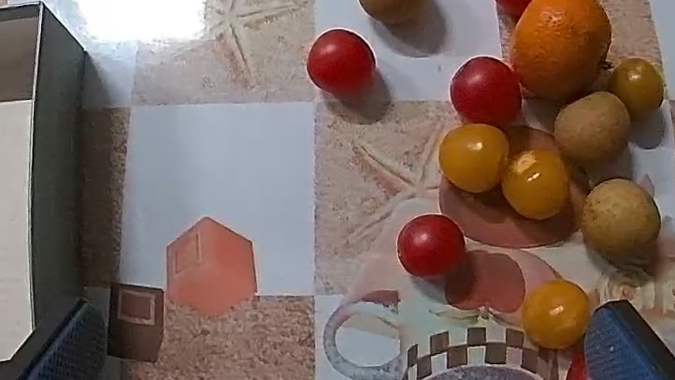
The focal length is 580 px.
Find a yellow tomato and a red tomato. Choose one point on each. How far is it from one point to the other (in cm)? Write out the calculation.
Yellow tomato: pixel (474, 153), depth ≈ 17.3 cm
Red tomato: pixel (484, 85), depth ≈ 17.7 cm
Gap in the image plane ≈ 2.1 cm
Depth gap = 17.7 - 17.3 = 0.4 cm
Total distance = sqrt(gap in the image plane^2 + depth gap^2) = sqrt(2.1^2 + 0.4^2) = 2.1 cm
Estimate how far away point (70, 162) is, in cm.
18.0
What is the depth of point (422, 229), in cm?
16.8
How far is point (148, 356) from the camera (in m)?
0.17
